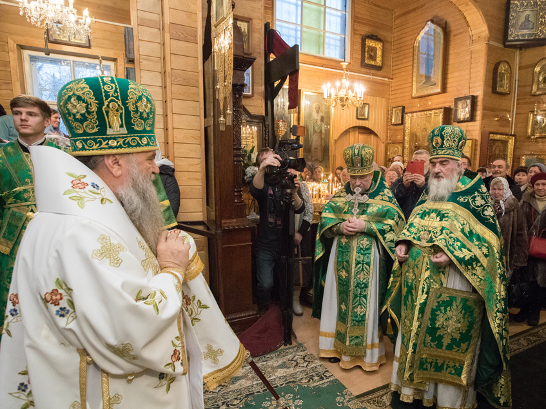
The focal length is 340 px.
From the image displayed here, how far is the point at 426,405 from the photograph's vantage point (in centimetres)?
226

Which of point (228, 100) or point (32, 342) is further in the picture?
point (228, 100)

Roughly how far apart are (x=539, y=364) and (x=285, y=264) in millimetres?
2496

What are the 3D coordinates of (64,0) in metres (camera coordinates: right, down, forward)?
(-3.29, -3.24, 5.65)

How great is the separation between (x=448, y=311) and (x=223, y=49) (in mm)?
2760

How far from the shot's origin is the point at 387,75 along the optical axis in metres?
11.7

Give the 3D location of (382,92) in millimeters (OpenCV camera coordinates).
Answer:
(3818, -3894, 11699)

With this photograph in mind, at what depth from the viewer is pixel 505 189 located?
3.96m

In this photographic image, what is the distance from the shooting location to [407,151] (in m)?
11.2

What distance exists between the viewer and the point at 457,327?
218 cm

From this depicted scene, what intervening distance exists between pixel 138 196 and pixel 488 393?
2.55 meters

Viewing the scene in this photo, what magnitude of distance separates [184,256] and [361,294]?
6.84ft

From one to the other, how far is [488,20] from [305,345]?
404 inches

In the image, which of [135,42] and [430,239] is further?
[135,42]

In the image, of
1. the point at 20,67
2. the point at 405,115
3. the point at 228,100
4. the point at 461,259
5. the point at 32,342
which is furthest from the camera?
the point at 405,115

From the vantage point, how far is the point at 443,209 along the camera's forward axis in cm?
227

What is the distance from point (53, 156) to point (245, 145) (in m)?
4.01

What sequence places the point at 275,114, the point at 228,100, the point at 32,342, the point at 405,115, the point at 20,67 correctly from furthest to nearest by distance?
the point at 405,115 → the point at 275,114 → the point at 20,67 → the point at 228,100 → the point at 32,342

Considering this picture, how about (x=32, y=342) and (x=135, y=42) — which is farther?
(x=135, y=42)

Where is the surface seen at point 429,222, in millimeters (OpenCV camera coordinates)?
(1098, 127, 2324)

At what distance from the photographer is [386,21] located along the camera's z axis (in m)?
11.5

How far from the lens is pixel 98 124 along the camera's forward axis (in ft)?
3.68

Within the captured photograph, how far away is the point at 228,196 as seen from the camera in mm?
3543
